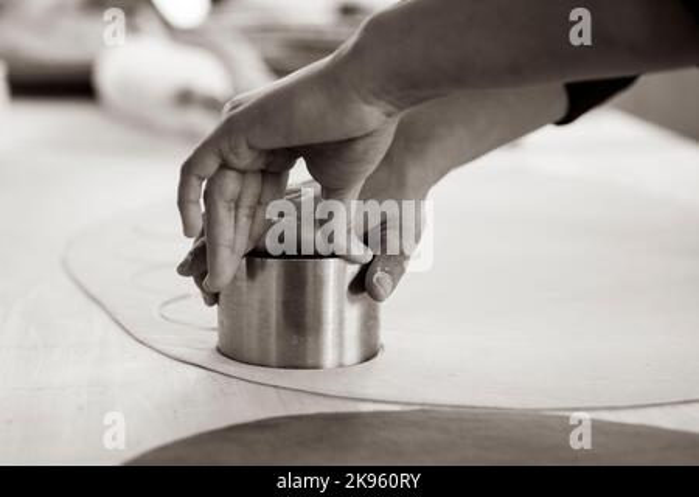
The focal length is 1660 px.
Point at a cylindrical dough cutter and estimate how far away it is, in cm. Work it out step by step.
Pixel: (299, 314)
Edge pixels: (219, 309), (378, 317)
Apparent size = √((378 − 219)² + (317 − 309)²) = 159 px
Actual size ≈ 8.5 cm
Distance from the camera = focal length × actual size / apparent size = 1660 × 8.5 / 159 = 88.7 cm
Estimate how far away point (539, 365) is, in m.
0.91
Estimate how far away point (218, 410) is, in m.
0.83
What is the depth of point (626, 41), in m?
0.73
